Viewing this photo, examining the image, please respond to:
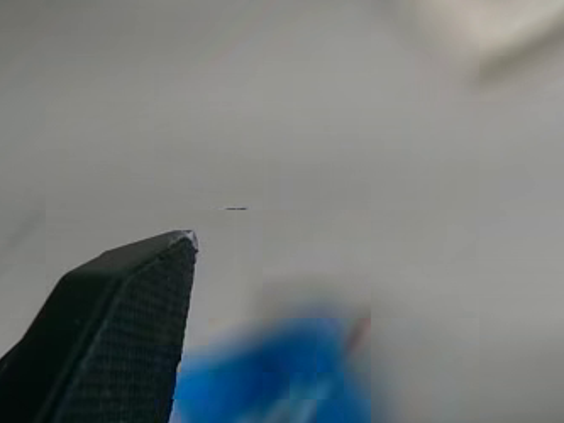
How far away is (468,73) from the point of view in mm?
138

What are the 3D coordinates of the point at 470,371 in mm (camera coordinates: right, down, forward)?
(30, 25, 103)

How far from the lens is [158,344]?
0.087 m

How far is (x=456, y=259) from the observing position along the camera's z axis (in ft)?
0.374

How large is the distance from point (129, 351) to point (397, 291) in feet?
0.168

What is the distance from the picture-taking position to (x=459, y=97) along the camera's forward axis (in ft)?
0.444

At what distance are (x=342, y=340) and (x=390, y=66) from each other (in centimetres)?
6.4

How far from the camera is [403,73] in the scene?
0.142 meters

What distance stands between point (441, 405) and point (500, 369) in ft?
0.035

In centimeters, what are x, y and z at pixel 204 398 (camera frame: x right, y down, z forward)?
(-1.2, 3.0, 11.0)

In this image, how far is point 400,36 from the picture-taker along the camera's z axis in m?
0.147

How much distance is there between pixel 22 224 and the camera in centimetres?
13.9

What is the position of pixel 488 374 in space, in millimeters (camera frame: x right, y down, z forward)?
(32, 25, 102)

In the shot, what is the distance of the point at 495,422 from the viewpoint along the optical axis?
98 millimetres

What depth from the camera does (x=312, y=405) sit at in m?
0.106

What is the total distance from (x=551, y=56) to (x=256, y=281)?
0.257 feet
